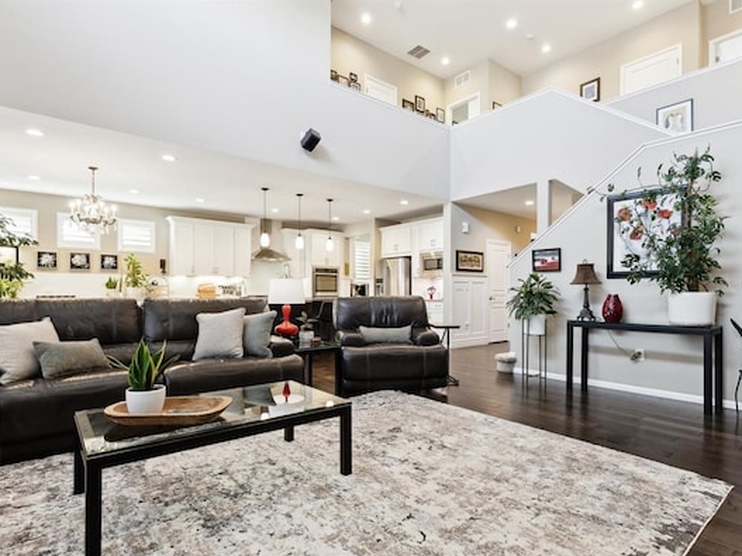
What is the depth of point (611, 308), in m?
4.404
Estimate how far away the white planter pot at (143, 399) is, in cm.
201.4
